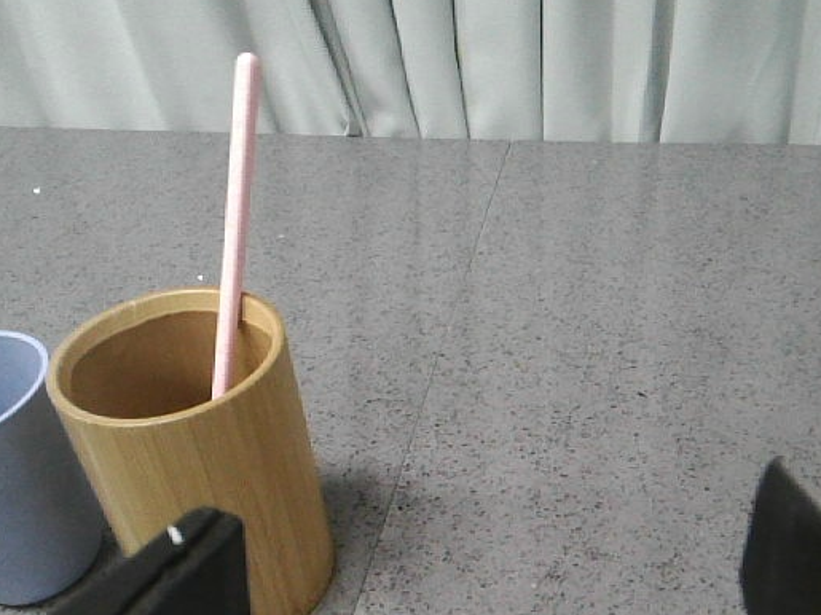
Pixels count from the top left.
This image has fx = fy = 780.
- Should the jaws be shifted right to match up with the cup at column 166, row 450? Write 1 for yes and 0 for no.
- 0
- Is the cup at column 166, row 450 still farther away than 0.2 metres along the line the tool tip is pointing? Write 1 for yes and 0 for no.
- 0
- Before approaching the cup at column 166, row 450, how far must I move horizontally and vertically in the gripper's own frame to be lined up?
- left by 0.105 metres, down by 0.053 metres
